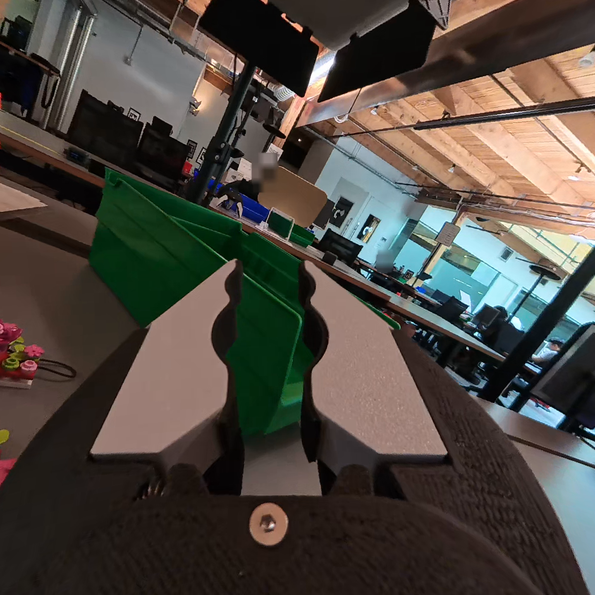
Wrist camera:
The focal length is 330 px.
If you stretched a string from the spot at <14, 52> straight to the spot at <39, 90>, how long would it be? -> About 628 millimeters, straight-line.
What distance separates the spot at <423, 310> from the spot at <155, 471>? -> Close to 2966 millimeters.
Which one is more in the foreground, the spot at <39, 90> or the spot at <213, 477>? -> That's the spot at <213, 477>.
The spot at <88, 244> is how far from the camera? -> 390 millimeters.
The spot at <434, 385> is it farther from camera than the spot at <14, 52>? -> No
